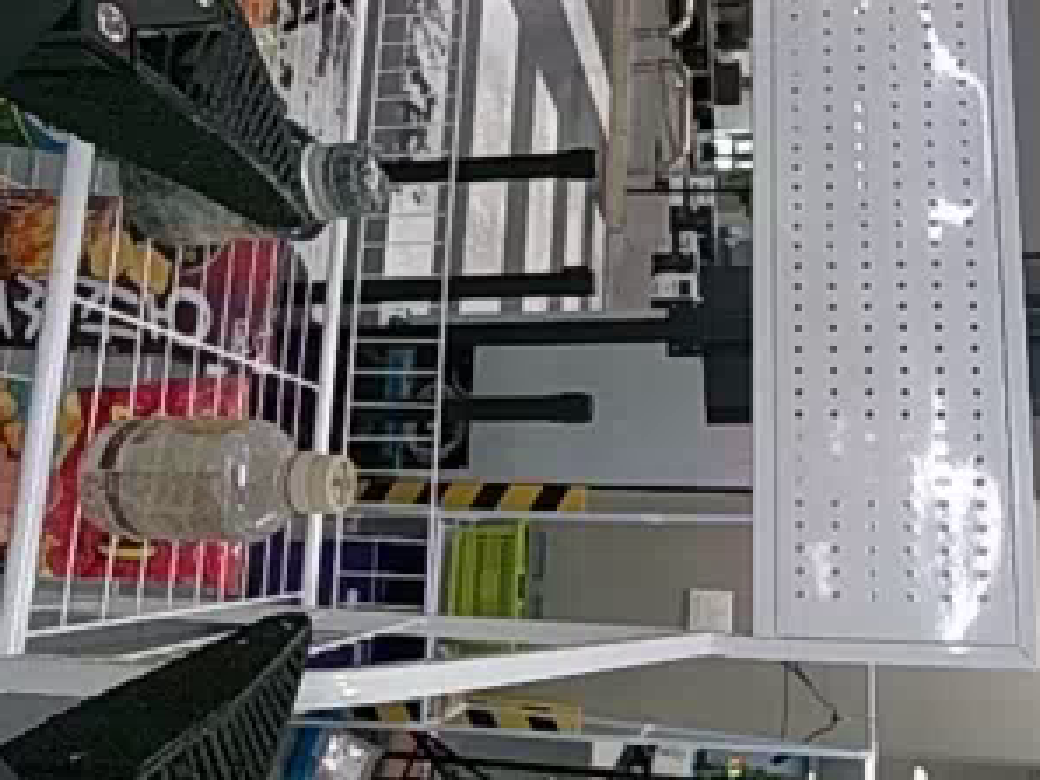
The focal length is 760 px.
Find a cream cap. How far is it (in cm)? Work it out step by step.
Location: (323, 484)
Edges: (288, 482), (355, 482)
Size in the image = 355 − 288 = 67 px
Actual size ≈ 3.2 cm
Distance from the camera = focal length × actual size ÷ size in the image = 760 × 3.2 ÷ 67 = 36.3 cm
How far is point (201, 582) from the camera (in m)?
0.595
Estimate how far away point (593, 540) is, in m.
2.252
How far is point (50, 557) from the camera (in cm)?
56.3
